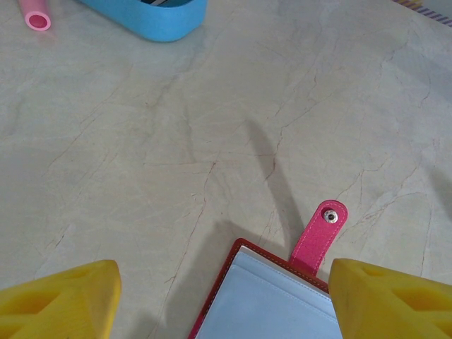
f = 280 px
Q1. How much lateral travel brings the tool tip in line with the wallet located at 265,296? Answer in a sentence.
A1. I'd say 0.028 metres to the right.

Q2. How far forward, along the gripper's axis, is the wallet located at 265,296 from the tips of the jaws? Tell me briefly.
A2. Estimated 0.057 metres.

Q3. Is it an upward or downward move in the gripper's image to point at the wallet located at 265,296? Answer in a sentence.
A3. Camera frame says down.

